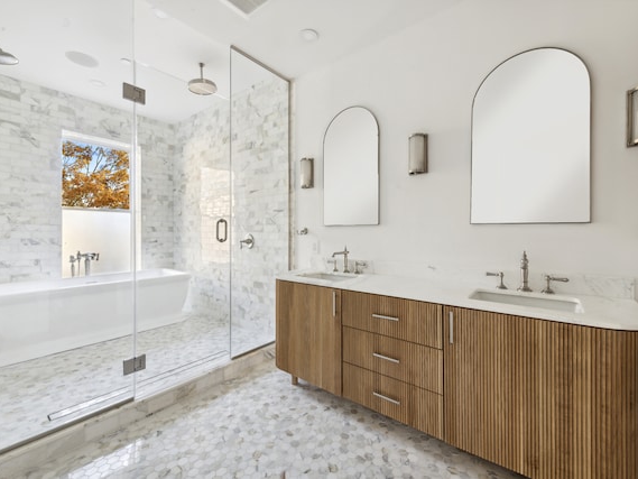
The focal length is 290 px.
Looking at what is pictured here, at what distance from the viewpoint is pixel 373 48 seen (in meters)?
2.32

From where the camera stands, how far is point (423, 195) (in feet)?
6.85

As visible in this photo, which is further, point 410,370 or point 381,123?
point 381,123

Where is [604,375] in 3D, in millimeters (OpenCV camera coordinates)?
(1066, 506, 1082)

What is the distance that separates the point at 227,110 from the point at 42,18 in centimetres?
145

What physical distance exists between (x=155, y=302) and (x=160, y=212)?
3.21 feet

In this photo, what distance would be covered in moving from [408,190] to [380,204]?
0.25 m

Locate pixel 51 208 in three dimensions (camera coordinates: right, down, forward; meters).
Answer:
(-2.00, -0.24, 2.13)

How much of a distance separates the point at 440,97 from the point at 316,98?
3.86ft

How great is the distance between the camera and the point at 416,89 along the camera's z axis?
211 cm

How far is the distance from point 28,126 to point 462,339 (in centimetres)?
308

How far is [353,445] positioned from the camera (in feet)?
5.25

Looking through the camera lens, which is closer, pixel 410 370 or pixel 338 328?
pixel 410 370

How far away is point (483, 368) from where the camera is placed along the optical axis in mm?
1349

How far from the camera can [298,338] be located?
83.4 inches

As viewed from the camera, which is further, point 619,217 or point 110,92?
point 110,92

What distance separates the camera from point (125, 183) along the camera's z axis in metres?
2.67

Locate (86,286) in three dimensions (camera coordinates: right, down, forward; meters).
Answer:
(-1.94, 0.39, 2.38)

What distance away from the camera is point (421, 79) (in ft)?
6.85

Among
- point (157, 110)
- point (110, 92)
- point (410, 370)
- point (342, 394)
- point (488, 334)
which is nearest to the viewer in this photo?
point (488, 334)

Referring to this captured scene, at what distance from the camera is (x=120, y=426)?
1.74 meters

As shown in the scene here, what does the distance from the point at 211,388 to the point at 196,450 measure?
68 centimetres

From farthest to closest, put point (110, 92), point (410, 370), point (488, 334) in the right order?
point (110, 92) → point (410, 370) → point (488, 334)
